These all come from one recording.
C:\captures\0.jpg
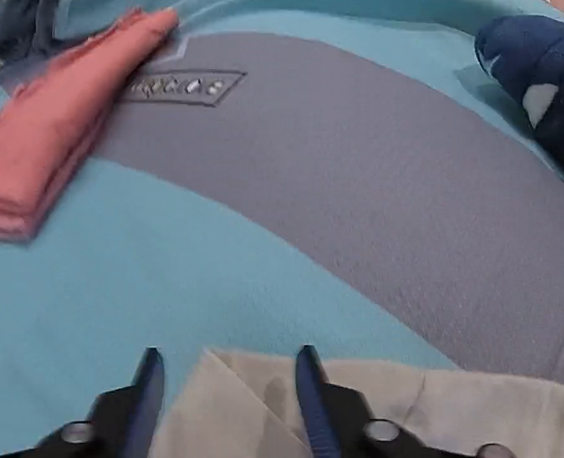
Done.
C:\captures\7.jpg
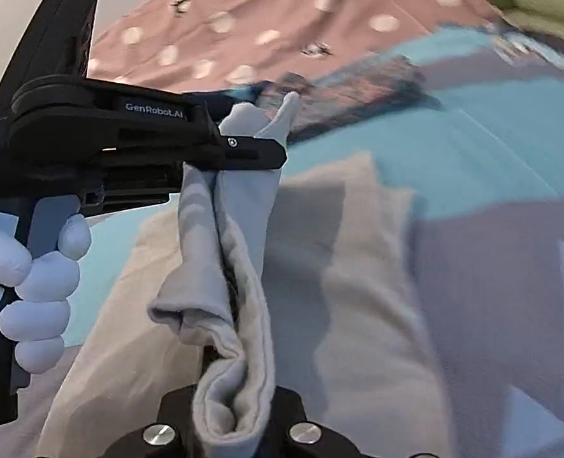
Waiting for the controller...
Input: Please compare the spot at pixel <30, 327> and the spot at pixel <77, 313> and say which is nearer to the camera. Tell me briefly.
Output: It looks like the spot at pixel <30, 327> is nearer.
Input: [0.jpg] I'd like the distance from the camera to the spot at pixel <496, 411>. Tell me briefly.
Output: Roughly 12.1 cm from the viewpoint.
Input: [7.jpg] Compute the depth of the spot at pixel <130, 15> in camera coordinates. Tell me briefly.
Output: The depth is 116.6 cm.
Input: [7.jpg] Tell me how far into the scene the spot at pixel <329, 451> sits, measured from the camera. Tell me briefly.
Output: Somewhere near 7.1 cm.
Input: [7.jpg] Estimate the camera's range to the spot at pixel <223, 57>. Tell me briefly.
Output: Its depth is about 105.0 cm.
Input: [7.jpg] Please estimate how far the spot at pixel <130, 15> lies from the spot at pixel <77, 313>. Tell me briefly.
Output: ~122.5 cm
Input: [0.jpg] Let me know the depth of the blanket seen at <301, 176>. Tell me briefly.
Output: Depth: 19.9 cm.
